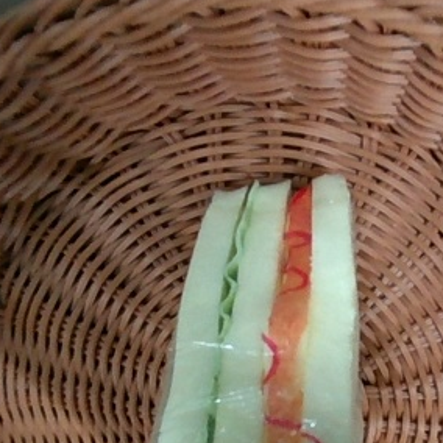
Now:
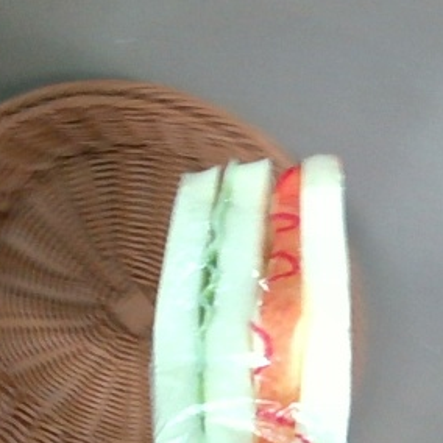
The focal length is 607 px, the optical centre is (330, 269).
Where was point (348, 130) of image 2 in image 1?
out of view
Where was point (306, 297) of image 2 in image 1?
moved
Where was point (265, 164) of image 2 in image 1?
moved
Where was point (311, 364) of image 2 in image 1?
moved
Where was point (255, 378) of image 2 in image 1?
moved
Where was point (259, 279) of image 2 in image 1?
moved
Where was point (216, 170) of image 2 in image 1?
moved
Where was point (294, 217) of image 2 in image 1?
moved
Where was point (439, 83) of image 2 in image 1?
out of view
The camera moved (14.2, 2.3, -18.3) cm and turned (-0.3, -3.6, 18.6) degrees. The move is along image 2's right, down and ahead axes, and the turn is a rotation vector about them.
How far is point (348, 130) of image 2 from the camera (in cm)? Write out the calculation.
Same point in image 1: out of view, so can't triangulate
Estimated depth ≈ 40.2 cm
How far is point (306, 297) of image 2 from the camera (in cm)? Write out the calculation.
Same point in image 1: it moved, so can't triangulate
Estimated depth ≈ 13.5 cm
